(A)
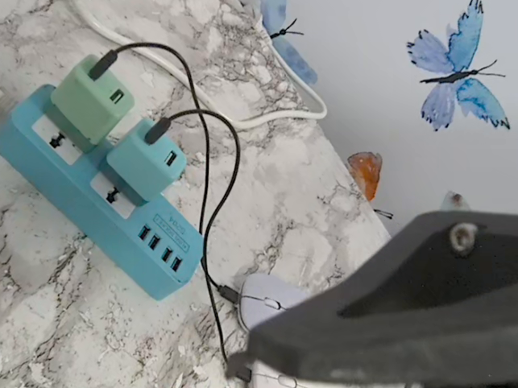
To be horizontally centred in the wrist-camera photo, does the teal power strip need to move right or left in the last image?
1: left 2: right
2
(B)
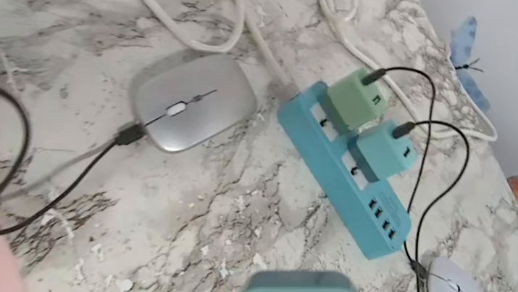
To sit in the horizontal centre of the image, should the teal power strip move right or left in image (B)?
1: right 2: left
2
